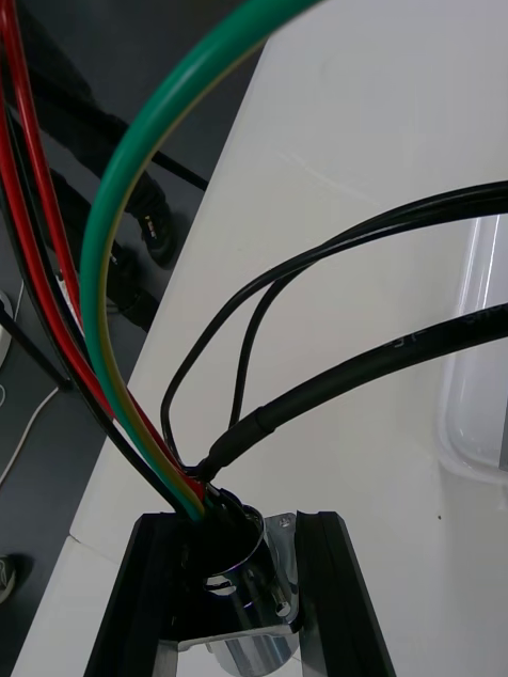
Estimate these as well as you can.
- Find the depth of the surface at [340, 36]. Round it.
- 43 centimetres.
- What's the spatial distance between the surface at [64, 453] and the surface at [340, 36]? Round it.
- 98 centimetres.
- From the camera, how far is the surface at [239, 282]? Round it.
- 36 centimetres.
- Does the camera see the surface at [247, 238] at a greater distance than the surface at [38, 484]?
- No.
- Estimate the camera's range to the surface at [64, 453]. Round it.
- 100 centimetres.
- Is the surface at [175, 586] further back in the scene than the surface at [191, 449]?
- No.
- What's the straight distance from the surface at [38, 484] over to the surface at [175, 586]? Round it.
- 108 centimetres.
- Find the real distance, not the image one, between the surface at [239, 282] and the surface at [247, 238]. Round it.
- 4 centimetres.
